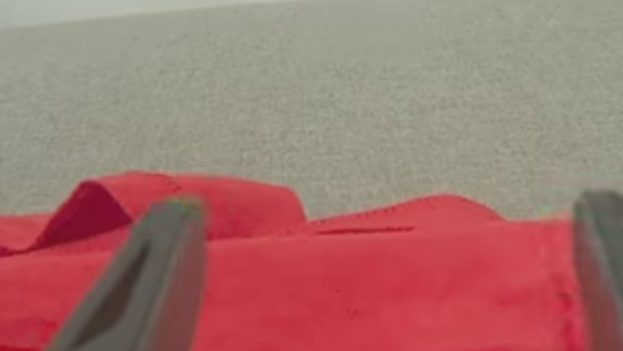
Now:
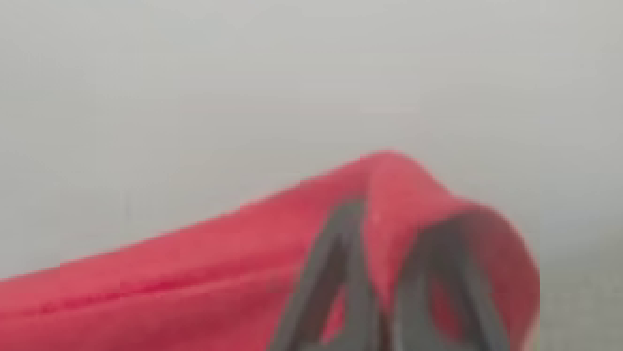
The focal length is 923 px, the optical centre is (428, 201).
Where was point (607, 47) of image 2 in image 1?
out of view
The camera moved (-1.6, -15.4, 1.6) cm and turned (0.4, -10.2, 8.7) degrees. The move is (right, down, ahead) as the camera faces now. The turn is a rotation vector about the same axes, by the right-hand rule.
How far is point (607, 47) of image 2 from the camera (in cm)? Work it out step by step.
In image 1: out of view, so can't triangulate
Depth by eye: about 56.3 cm
